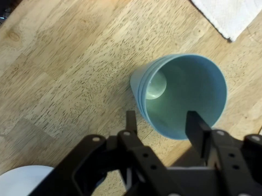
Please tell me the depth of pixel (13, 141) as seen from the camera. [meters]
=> 0.335 m
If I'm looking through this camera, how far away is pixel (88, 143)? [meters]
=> 0.113 m
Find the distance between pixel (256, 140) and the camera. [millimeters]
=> 118 mm
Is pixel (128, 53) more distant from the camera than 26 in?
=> no
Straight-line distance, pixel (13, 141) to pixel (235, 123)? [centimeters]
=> 42.6 cm
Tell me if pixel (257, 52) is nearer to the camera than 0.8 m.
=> yes
